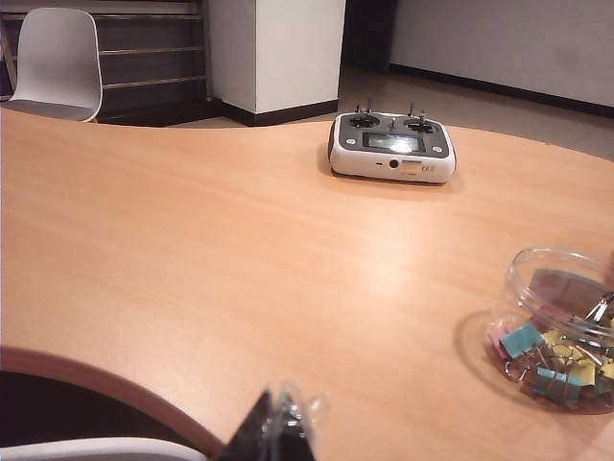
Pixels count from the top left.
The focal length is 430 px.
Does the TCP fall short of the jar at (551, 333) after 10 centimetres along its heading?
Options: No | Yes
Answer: Yes
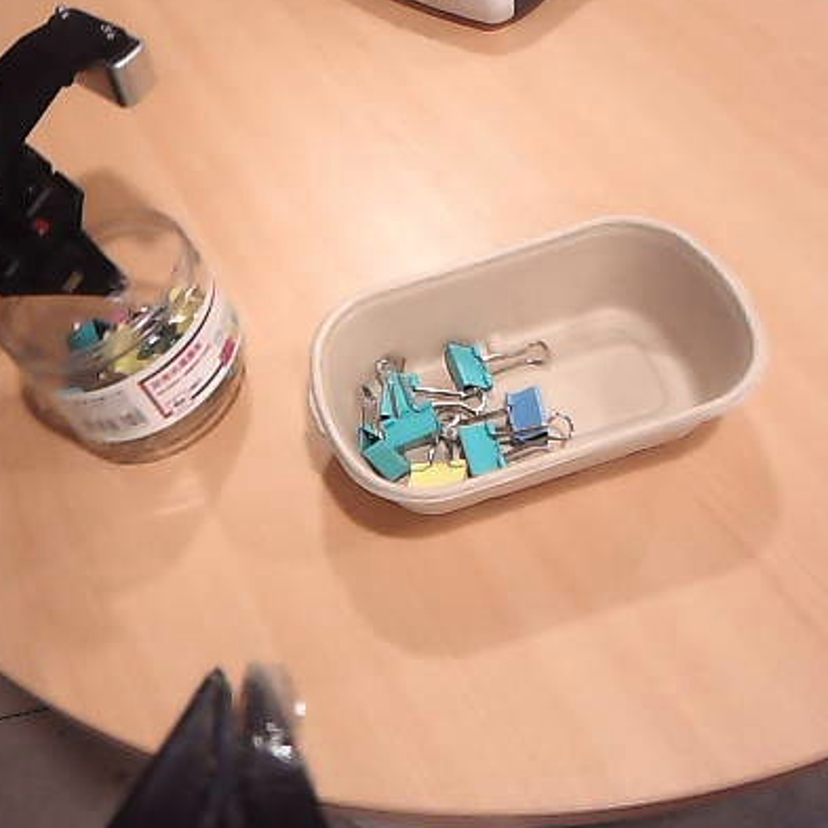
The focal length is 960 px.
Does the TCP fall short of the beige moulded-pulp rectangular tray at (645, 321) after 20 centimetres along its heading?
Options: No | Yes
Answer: Yes
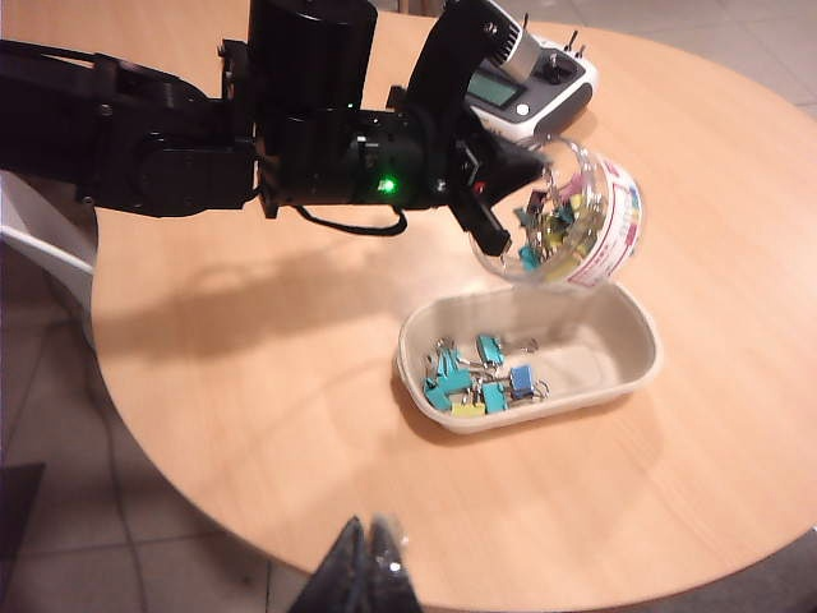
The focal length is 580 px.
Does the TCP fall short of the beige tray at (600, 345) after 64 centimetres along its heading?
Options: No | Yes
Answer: No
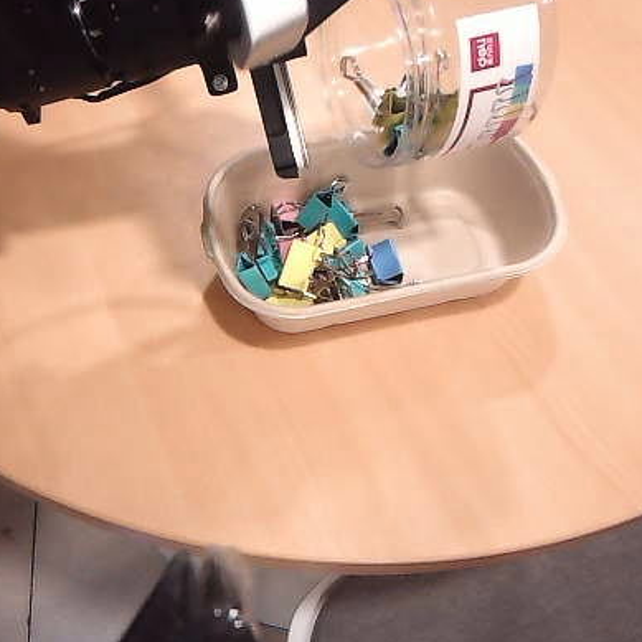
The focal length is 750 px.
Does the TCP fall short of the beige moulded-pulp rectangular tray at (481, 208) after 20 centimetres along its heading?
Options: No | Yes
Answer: Yes
